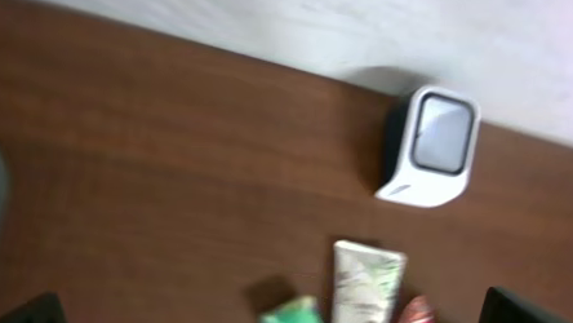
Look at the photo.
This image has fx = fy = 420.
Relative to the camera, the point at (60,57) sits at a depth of 17.0 in.
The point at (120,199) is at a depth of 16.2 in.
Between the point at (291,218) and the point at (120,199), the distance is 7.1 in.
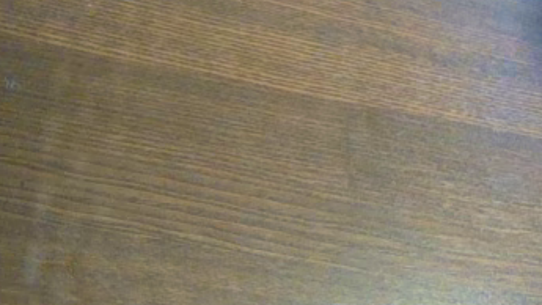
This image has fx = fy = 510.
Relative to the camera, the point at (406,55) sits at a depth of 13.4 in.
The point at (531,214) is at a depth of 13.7 in.
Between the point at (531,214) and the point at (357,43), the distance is 6.4 in.
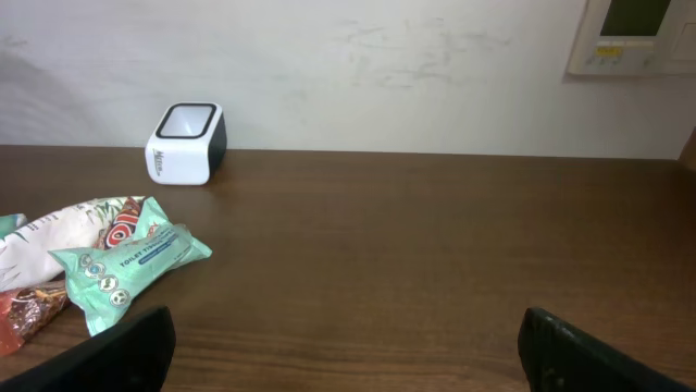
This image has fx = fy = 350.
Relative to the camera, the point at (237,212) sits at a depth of 17.8 in.
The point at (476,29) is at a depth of 20.8 in.
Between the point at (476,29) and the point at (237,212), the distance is 17.2 in.
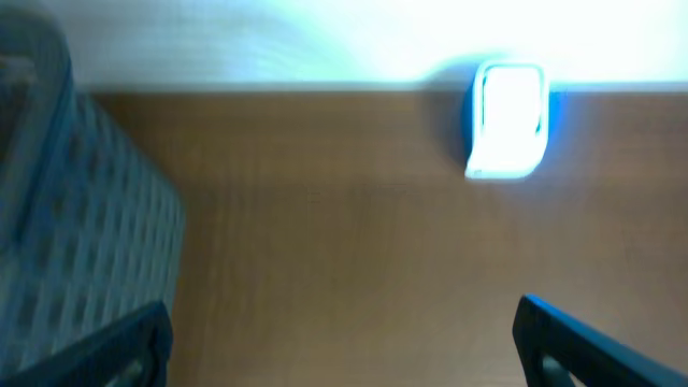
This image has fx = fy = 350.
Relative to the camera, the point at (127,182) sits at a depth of 12.3 in.
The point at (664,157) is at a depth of 18.6 in.
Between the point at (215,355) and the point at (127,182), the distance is 9.3 in.
